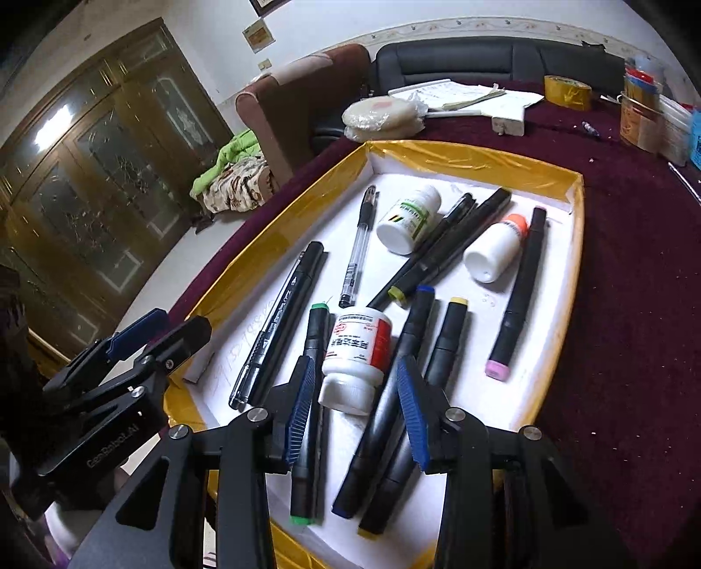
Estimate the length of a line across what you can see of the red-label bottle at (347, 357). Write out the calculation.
Real size ≈ 3.4 cm
Edge pixels: (326, 351), (387, 369)
Apparent size = sqrt((387 - 326)^2 + (369 - 351)^2) = 64 px
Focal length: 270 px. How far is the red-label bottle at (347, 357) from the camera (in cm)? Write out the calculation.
Depth = focal length * real size / apparent size = 270 * 3.4 / 64 = 14.3 cm
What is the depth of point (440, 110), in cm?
35.6
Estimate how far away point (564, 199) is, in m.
0.162
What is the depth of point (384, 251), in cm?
21.4
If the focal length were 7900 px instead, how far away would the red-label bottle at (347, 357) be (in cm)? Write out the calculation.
Depth = focal length * real size / apparent size = 7900 * 3.4 / 64 = 419.7 cm
